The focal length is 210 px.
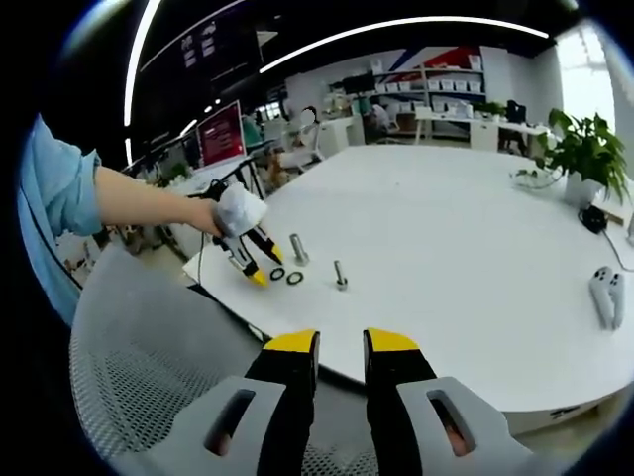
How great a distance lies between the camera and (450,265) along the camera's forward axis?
0.347 meters

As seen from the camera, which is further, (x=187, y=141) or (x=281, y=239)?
(x=187, y=141)

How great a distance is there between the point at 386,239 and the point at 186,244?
2.159 metres

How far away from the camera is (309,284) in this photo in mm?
392

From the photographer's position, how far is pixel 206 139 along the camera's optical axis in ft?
2.635

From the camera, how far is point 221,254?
1.812 feet

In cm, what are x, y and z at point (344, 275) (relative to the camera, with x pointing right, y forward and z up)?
(2.4, 38.9, -6.8)

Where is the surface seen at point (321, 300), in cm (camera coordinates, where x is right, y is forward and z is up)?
(-1.7, 35.3, -10.7)

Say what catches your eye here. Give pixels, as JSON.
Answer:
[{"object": "bare forearm", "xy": [149, 203]}]

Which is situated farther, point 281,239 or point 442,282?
point 281,239

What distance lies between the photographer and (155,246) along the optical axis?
3.037m

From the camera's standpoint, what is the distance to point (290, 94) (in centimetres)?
471.9

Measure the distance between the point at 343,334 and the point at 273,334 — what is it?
11.5 centimetres

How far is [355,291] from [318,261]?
0.384 ft

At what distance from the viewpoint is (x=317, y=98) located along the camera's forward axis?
491.9 cm

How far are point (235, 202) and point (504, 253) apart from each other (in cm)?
51.0

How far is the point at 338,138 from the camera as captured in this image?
11.525 feet

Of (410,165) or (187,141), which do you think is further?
(187,141)
